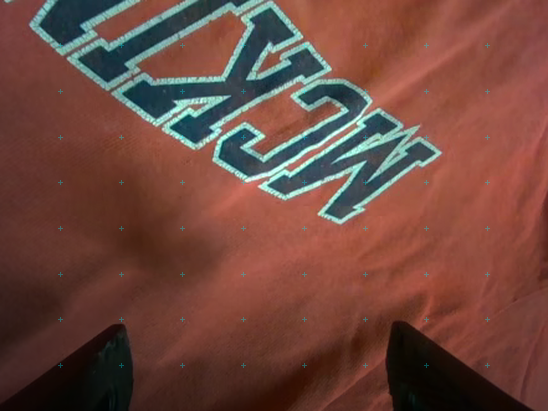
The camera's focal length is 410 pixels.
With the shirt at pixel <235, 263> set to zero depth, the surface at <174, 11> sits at -2.5 centimetres.
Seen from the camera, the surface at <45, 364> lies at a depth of 10.5 centimetres.
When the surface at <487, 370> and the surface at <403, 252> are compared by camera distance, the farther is the surface at <487, 370>.
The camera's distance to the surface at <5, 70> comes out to 8.5 centimetres.
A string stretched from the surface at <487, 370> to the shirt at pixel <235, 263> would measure 13.1 centimetres.
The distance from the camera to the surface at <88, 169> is 9.7 centimetres.
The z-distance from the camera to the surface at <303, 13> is 10.4 centimetres.
